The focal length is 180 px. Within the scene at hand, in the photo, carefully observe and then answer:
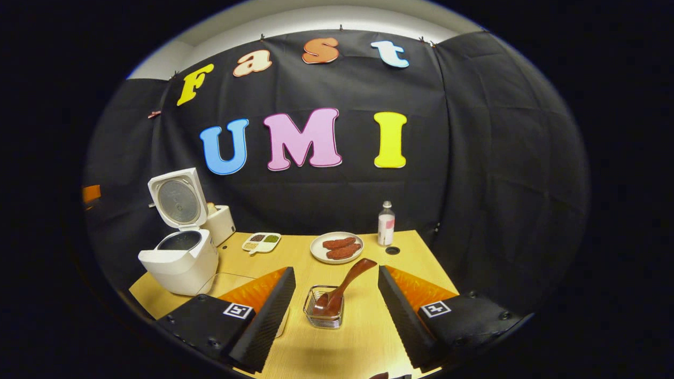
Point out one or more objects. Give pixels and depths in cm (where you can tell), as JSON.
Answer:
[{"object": "wire chopstick holder", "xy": [324, 315]}, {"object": "small bottle", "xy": [386, 223], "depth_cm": 57.0}, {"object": "wooden spoon", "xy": [346, 279], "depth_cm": 28.7}, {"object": "white box", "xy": [221, 223], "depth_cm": 66.4}, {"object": "cooker", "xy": [181, 261]}, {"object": "wooden table", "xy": [368, 338]}]

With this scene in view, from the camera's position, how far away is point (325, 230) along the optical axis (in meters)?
0.857

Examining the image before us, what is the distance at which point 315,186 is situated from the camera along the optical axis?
80.4 centimetres

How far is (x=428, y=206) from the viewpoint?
82.0cm

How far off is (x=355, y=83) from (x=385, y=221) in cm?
72.7

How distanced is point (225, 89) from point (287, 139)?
562 millimetres

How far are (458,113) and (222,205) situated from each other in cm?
135.9

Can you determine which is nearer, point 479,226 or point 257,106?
point 479,226

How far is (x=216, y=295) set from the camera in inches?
12.54

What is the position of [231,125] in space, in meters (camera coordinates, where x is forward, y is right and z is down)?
(0.719, -0.557, -0.389)

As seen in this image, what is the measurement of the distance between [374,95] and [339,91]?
0.170m

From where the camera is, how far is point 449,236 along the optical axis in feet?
2.443

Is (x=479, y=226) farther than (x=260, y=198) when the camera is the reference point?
No

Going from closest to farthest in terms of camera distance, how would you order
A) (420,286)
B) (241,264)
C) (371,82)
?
(420,286), (241,264), (371,82)

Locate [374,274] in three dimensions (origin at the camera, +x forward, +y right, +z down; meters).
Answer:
(0.446, 0.114, 0.289)

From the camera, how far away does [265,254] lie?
0.587m

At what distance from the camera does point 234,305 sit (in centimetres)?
6.1

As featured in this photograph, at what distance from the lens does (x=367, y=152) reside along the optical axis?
0.762 m
